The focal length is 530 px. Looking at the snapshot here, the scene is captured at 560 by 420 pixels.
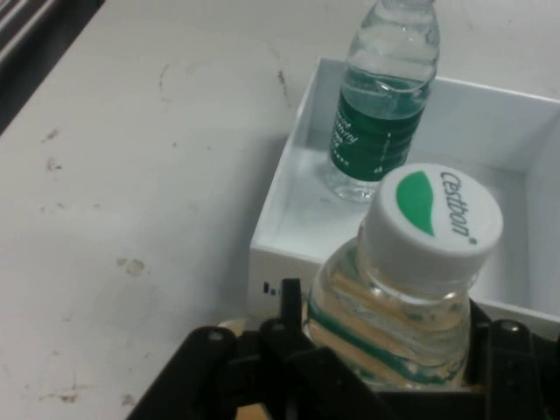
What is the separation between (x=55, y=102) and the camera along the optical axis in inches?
18.76

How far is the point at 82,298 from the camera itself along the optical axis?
354 millimetres

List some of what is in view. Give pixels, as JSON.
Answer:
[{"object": "white cap", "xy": [431, 216]}]

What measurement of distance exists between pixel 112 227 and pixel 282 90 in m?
0.21

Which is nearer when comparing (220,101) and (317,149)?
(317,149)

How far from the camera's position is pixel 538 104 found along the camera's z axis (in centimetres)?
39.6

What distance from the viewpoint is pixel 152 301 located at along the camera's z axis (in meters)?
0.36

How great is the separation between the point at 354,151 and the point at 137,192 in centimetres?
17.2

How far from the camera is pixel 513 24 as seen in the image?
1.966ft

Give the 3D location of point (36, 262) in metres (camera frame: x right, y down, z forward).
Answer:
(-0.169, 0.036, 0.370)

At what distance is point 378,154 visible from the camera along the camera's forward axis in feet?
1.20

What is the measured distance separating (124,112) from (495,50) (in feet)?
1.26

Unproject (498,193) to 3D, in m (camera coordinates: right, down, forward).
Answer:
(0.176, -0.013, 0.430)

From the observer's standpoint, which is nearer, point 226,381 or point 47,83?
point 226,381

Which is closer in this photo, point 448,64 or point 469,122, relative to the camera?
point 469,122

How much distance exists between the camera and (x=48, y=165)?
0.43m

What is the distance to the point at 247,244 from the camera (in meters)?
0.39

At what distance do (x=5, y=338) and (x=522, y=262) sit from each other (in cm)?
35.4
